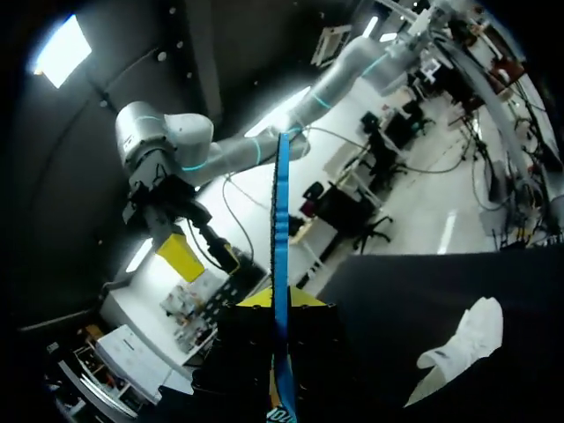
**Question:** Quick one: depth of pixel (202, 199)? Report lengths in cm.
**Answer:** 306.7cm.

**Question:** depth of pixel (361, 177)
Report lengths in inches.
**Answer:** 140.8in.

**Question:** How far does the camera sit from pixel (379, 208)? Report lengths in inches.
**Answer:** 107.3in.

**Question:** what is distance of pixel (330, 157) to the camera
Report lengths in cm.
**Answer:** 353.9cm.

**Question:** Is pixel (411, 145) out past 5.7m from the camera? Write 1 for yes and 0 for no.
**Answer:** 0

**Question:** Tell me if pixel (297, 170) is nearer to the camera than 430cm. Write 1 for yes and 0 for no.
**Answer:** 1

